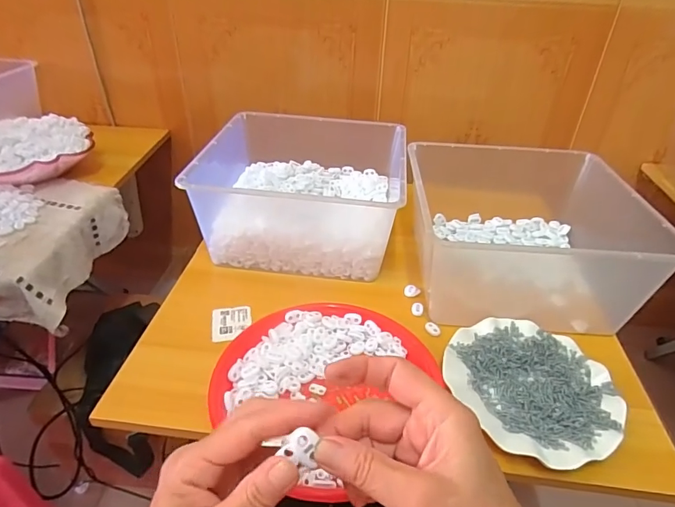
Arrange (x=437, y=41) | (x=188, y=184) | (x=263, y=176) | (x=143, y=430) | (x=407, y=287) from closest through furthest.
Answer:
(x=143, y=430), (x=188, y=184), (x=407, y=287), (x=263, y=176), (x=437, y=41)

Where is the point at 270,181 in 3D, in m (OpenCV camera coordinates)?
(-0.114, -0.123, 0.770)

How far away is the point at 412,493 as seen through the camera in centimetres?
20.5

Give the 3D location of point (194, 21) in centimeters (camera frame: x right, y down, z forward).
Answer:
(-28.8, -46.4, 90.3)

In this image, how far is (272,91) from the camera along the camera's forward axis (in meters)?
1.005

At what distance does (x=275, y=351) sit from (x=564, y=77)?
797 millimetres

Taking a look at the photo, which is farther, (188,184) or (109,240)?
(109,240)

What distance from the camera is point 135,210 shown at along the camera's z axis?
1157 mm

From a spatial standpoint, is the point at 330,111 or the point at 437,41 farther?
the point at 330,111

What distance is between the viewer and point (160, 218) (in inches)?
47.61

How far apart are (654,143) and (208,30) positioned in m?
0.955

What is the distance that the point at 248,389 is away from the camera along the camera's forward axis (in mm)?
472

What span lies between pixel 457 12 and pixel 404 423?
843 millimetres

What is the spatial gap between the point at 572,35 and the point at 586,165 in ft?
1.061

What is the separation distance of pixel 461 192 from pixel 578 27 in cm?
37.4

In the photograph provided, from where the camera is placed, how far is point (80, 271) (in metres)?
0.727

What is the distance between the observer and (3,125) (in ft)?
2.735

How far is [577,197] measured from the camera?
0.714m

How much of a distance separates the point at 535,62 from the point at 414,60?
0.233 meters

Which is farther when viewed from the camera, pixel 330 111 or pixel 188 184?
pixel 330 111

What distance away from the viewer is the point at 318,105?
3.289 feet

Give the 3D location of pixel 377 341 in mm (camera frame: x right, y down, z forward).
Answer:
(48, 105, 540)

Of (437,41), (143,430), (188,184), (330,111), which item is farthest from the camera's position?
(330,111)
